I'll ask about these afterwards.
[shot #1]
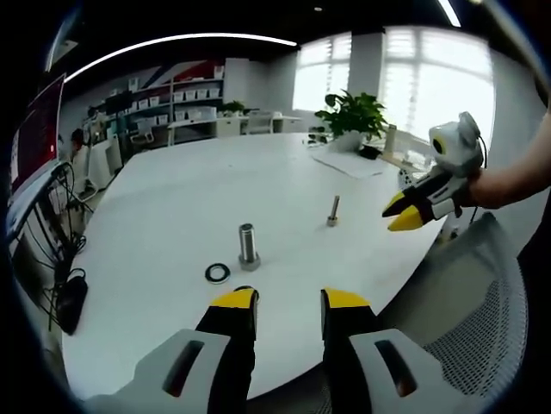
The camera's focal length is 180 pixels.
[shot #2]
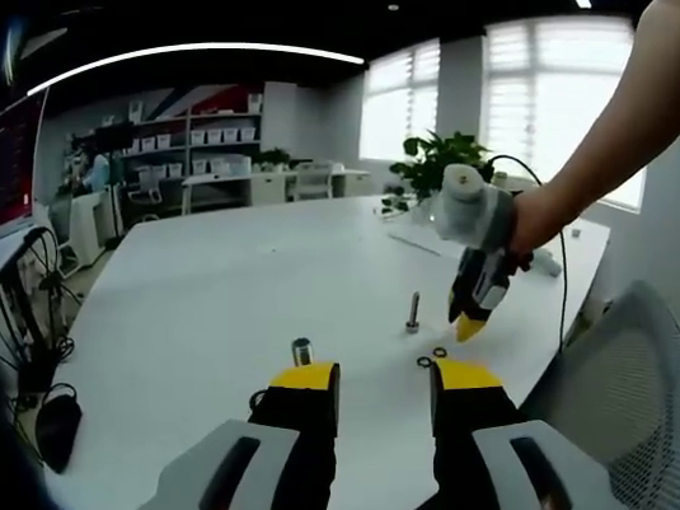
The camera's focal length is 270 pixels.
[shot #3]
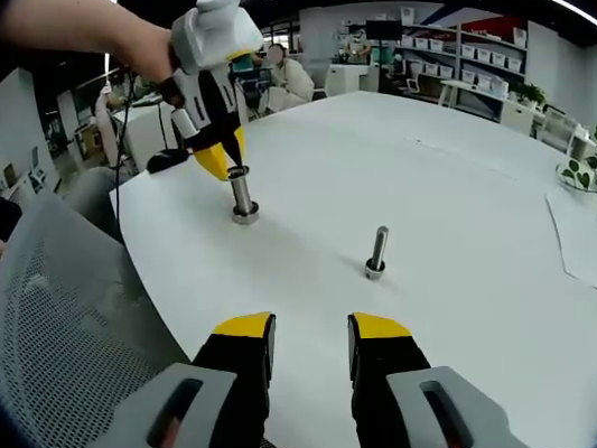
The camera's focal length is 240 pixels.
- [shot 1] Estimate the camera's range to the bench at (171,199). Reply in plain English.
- It's 0.388 m away.
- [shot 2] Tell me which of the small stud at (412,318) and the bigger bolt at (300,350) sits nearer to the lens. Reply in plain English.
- That's the bigger bolt.
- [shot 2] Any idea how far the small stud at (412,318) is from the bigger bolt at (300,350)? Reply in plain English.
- Close to 0.182 m.
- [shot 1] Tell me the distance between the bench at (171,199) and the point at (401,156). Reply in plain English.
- roughly 1.398 m
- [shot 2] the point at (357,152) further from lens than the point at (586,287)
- yes
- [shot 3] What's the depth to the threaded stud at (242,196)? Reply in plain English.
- The depth is 0.289 m.
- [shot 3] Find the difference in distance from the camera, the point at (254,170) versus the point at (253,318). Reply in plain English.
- About 0.321 m further away.
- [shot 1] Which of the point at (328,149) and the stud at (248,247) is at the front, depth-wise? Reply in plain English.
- Looks like the stud at (248,247).
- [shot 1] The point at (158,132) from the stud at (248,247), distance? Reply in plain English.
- 5.104 m or so.
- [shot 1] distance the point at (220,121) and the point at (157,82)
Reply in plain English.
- Looks like 3.360 m.
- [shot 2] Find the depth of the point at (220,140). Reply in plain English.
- 4.574 m, roughly.
